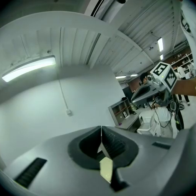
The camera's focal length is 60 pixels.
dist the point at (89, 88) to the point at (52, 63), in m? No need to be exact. About 1.01 m
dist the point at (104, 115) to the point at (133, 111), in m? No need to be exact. About 1.09 m
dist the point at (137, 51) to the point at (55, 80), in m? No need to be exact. About 3.12 m
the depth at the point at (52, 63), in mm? About 818 mm
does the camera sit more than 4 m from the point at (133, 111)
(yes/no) No
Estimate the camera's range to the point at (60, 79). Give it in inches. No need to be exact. About 50 in
